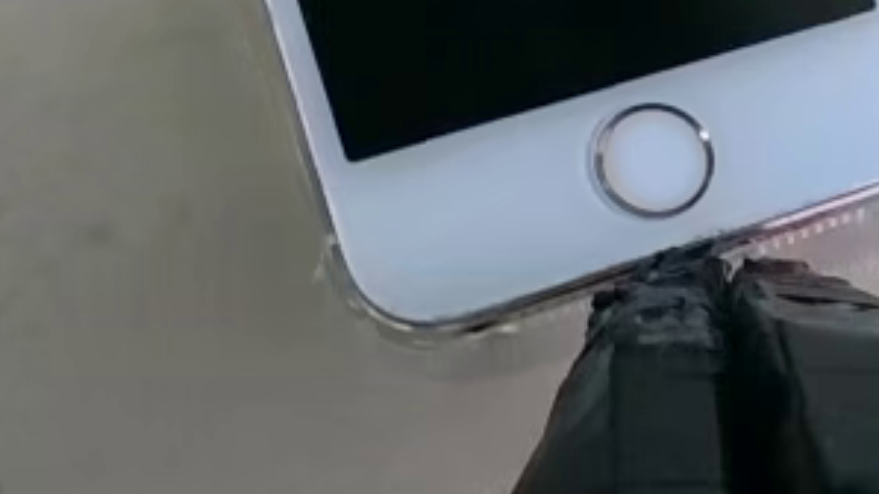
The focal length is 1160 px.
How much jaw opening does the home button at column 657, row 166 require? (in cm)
~1.1 centimetres

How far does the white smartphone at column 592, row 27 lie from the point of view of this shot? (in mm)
~110 millimetres

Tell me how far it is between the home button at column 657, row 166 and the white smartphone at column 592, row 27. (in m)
~0.015 metres

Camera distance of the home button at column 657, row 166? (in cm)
~10.8 centimetres

